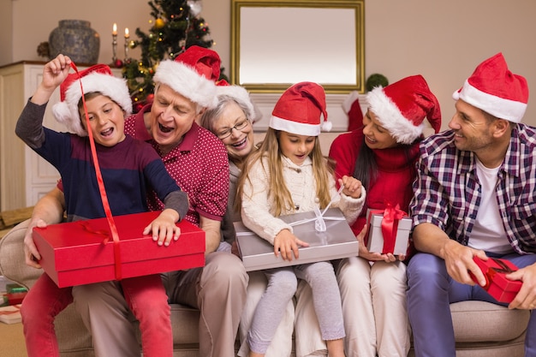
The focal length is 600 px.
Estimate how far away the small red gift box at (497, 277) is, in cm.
173.1
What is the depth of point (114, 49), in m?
4.975
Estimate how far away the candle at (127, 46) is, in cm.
493.0
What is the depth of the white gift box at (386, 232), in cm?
204.7
